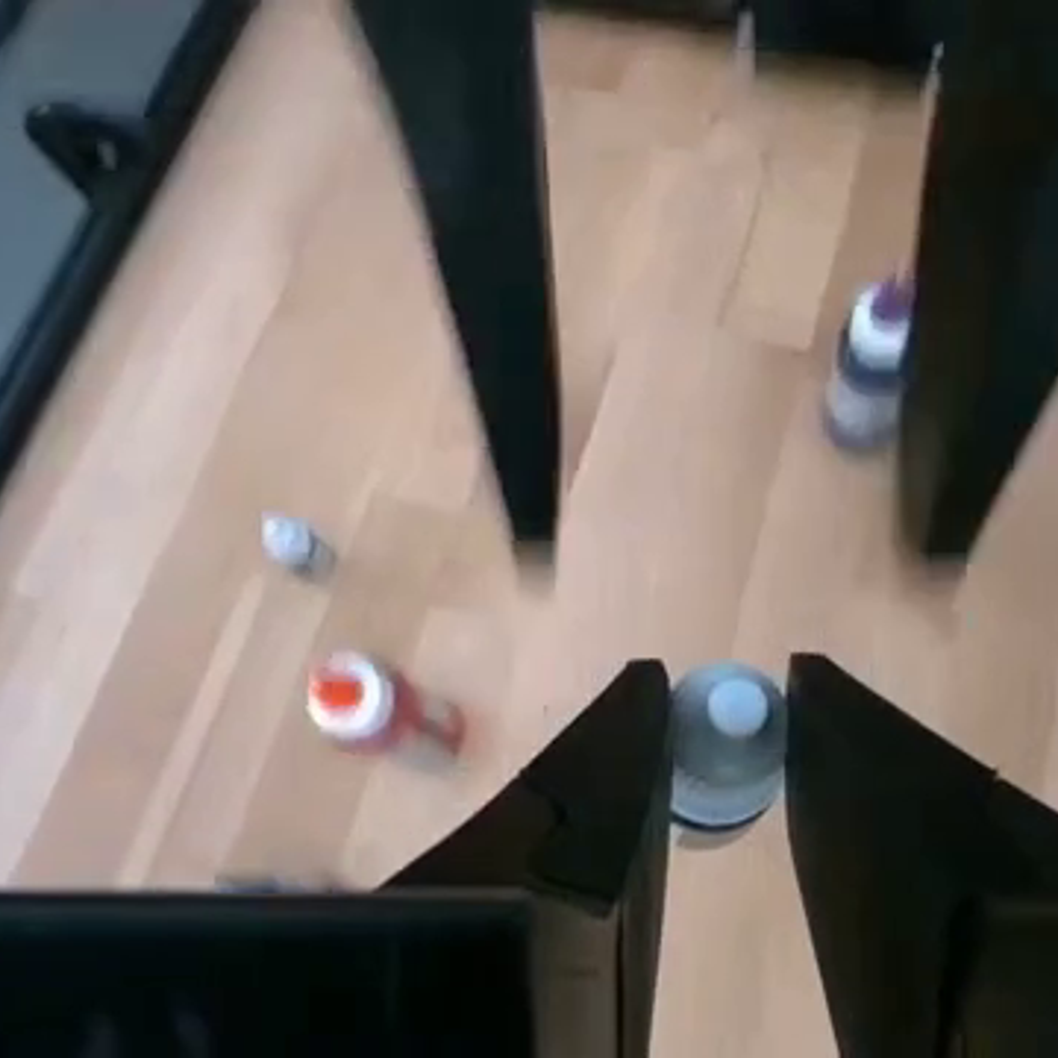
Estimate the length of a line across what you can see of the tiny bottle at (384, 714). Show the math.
Actual size ≈ 2.9 cm
Edge pixels: (363, 752), (404, 680)
Apparent size = sqrt((404 - 363)^2 + (752 - 680)^2) = 83 px
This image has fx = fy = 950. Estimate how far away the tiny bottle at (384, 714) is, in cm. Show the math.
Distance from the camera = focal length * actual size / apparent size = 950 * 2.9 / 83 = 33.2 cm
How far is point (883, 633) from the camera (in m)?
0.42
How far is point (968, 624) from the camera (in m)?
0.42
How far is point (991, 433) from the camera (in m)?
0.10
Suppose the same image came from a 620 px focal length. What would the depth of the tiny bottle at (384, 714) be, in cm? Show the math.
Distance from the camera = focal length * actual size / apparent size = 620 * 2.9 / 83 = 21.7 cm
